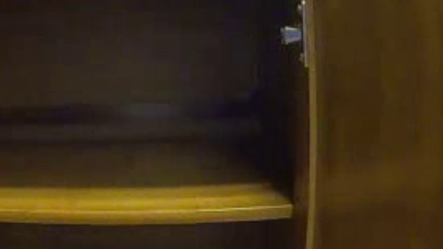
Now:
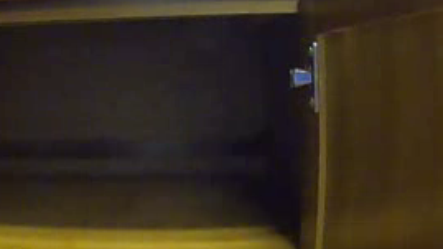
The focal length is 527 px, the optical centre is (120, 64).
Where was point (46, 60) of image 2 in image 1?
[44, 29]
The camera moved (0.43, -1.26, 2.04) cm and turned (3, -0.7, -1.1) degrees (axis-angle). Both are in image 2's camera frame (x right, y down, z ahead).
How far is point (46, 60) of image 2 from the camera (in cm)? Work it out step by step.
Match in image 1: (44, 29)
Lens distortion: too large to triangulate
Depth by eye ≈ 76.8 cm
